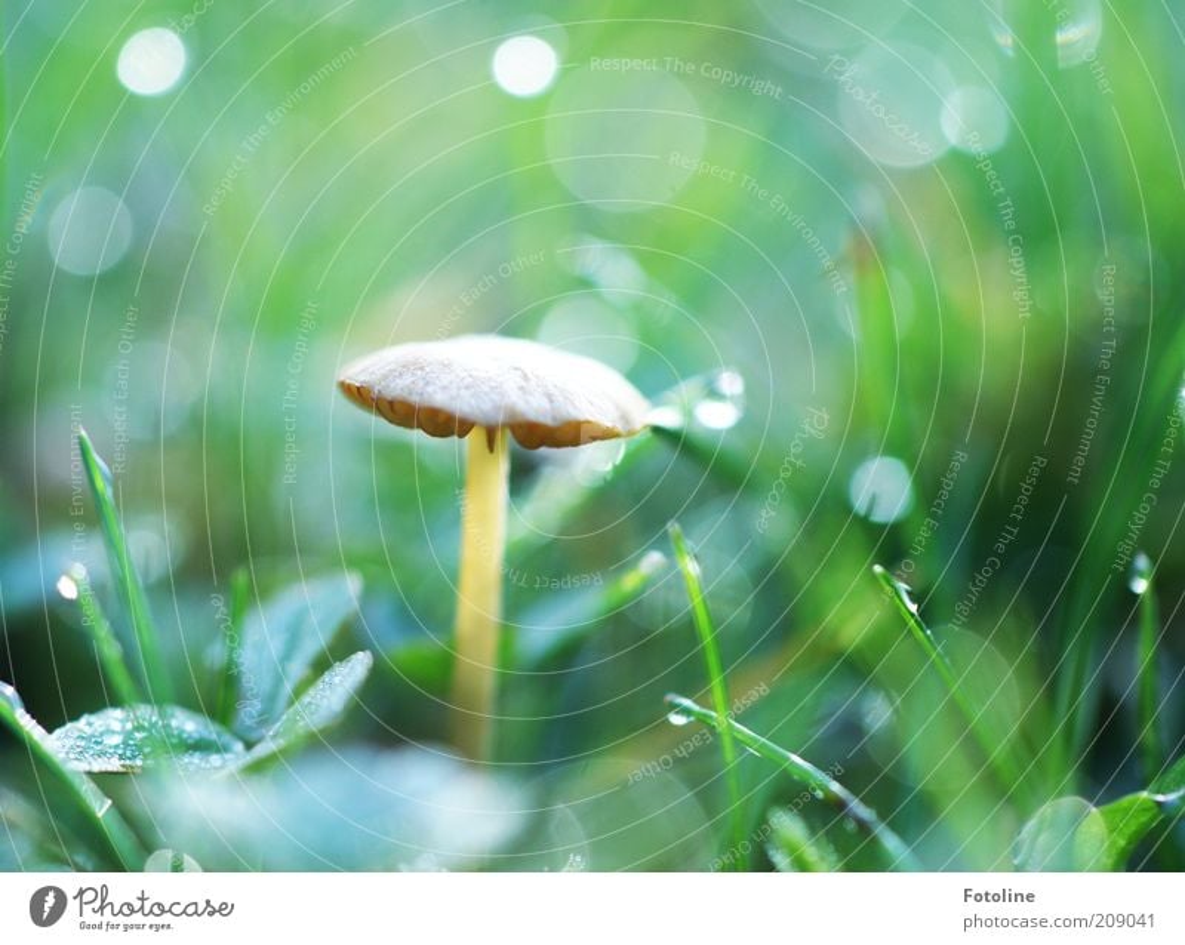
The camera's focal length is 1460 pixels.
Determine the physical width of the mushroom at (486,418).
(A) 1.0 inches
(B) 2.0 inches
(C) 3.9 inches
Answer: (A)
The mushroom at (486,418): how long?
(A) 0.8 inches
(B) 5.0 inches
(C) 1.5 inches
(D) 2.7 inches
Answer: (C)
Any idea how far the wet leaf at (144,741) is from the mushroom stem at (480,590)?
(A) 0.7 inches
(B) 2.7 inches
(C) 1.3 inches
(D) 5.5 inches
Answer: (C)
